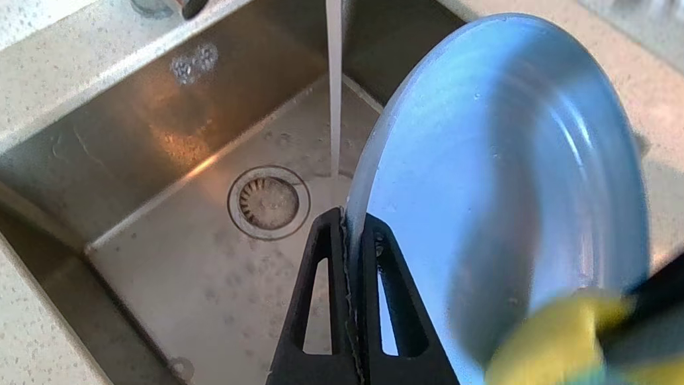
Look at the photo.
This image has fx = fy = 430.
**Question:** how wide the drain at (268, 193) is (mm)? Leave out the unit.
**Answer:** 116

**Question:** please estimate depth for the drain at (268, 193)
I need it in mm. Leave out the unit.
**Answer:** 623

